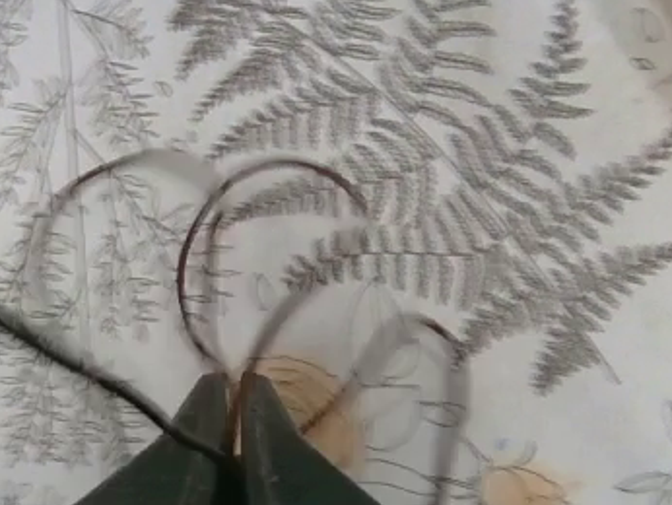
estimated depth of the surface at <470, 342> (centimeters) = 18.1
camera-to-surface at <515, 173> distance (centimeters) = 18.7
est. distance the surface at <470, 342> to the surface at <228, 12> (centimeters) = 10.7
